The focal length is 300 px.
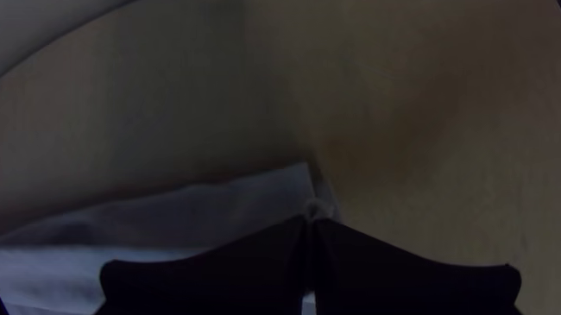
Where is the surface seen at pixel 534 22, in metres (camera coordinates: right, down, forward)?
(0.213, -0.115, 0.162)

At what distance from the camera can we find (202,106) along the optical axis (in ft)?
0.587

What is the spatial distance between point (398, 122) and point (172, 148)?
0.138 metres

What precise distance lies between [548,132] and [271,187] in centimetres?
20.2

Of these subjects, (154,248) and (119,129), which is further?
(119,129)

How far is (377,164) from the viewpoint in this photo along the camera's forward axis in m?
0.162

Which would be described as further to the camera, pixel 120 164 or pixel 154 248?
pixel 120 164

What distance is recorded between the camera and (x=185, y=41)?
7.39 inches

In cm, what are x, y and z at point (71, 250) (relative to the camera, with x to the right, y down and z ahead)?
(-14.8, 6.6, 16.2)

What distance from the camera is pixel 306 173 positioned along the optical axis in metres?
0.165

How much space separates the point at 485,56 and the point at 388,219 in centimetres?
13.5

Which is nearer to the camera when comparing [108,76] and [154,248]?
[154,248]

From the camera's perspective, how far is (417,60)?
168 millimetres

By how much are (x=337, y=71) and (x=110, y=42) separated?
178 mm

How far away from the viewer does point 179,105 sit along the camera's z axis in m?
0.181

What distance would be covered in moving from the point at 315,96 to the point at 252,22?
0.224 feet

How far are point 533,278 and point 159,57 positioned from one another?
0.308m

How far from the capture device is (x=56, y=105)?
0.643 feet

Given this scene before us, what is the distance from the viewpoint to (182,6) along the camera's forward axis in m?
0.193

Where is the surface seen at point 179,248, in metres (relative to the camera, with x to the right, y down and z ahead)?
(-0.057, 0.051, 0.154)

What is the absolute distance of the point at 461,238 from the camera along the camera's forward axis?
0.150 m
